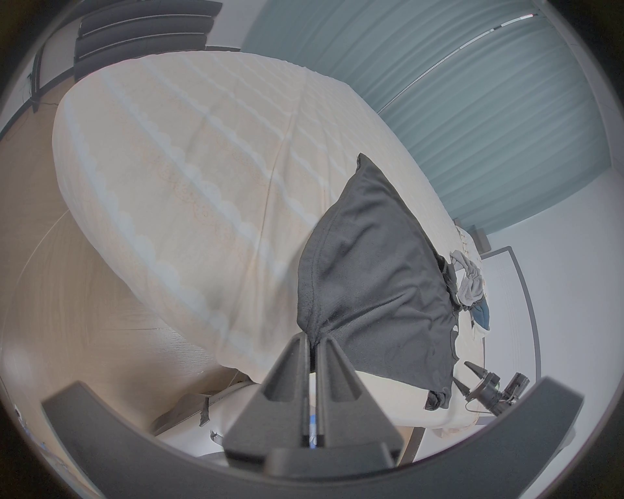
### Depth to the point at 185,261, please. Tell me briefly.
It's about 11.2 centimeters away.

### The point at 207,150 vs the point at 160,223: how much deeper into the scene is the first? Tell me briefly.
Just about 4.1 centimeters.

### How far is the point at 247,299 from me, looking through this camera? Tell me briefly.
I'd say 13.1 centimeters.

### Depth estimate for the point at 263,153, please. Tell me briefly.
19.1 centimeters or so.

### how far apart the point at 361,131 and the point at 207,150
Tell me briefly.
Roughly 51.6 centimeters.

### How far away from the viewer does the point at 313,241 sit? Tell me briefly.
17.5 centimeters.

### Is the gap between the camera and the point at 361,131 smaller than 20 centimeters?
no

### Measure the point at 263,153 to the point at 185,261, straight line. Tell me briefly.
About 15.7 centimeters, straight-line.

